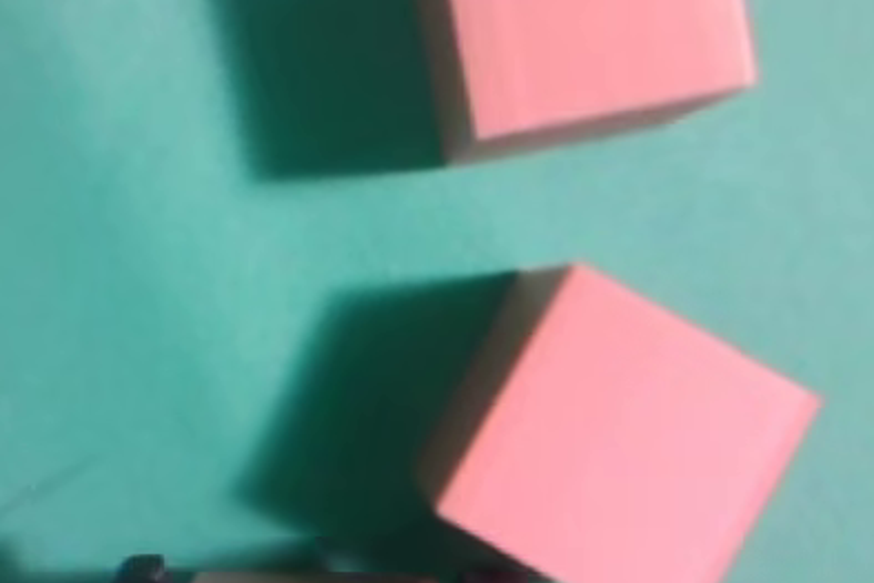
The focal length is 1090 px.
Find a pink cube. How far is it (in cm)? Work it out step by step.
Pixel: (613, 446)
Opposite edges: (540, 571), (680, 319)
Apparent span = √((680 − 540)² + (571 − 319)²) = 288 px
Real span ≈ 3.1 cm
Distance from the camera = focal length × real span ÷ apparent span = 1090 × 3.1 ÷ 288 = 11.7 cm
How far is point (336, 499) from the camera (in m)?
0.145
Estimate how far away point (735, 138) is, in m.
0.143
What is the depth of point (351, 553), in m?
0.145
